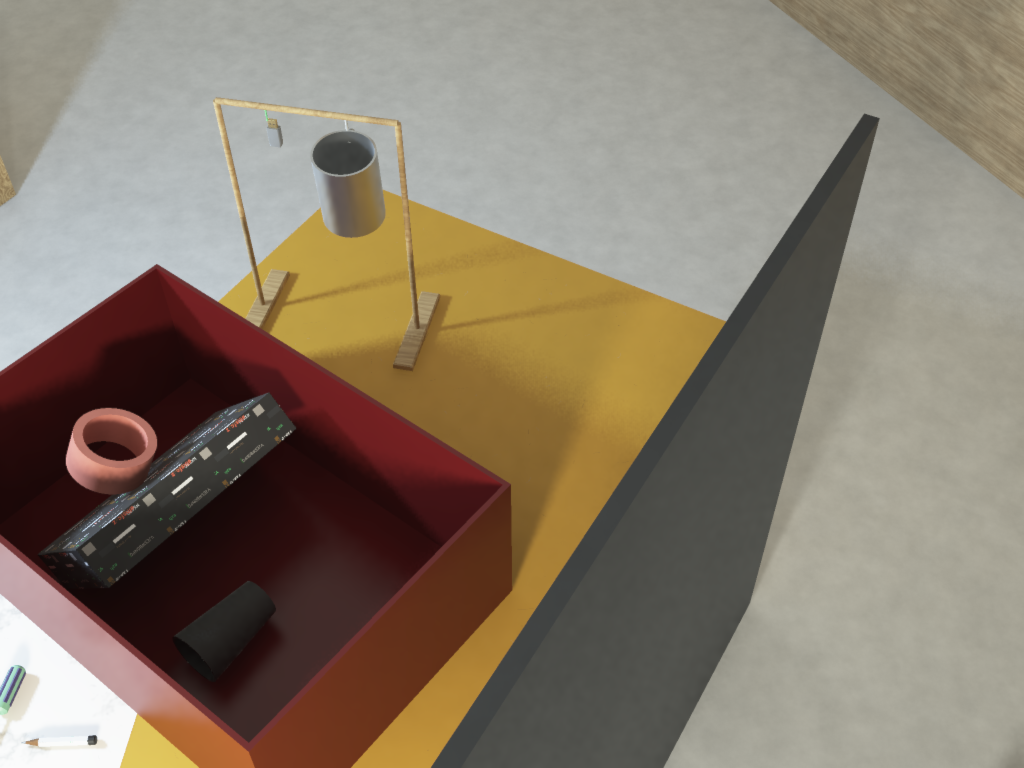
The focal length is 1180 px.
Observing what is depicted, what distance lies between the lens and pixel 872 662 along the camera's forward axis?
219.8cm

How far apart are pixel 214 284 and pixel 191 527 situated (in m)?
1.457

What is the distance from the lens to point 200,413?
168.1cm

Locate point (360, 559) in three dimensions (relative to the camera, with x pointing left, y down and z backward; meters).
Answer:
(0.194, 0.225, -1.513)

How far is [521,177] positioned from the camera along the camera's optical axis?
3178 mm

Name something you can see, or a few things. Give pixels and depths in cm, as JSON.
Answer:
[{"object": "USB stick", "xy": [274, 133], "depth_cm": 156.1}, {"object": "mug", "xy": [348, 193], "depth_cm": 151.0}]

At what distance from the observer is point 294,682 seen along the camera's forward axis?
4.583 feet

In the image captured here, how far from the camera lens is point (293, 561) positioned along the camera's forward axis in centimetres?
151.1

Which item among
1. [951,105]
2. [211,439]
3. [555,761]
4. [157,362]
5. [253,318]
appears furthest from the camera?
[951,105]

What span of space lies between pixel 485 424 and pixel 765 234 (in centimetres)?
157.4

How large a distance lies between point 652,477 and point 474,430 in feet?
1.940

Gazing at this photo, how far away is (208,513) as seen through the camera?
1563mm

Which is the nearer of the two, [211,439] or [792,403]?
[211,439]

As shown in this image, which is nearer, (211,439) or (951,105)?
(211,439)

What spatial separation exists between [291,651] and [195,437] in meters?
0.308

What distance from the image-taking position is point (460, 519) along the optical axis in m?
1.441

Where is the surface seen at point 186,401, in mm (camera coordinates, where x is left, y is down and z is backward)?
(468, 25, -1696)

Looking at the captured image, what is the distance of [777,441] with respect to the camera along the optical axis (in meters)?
1.754
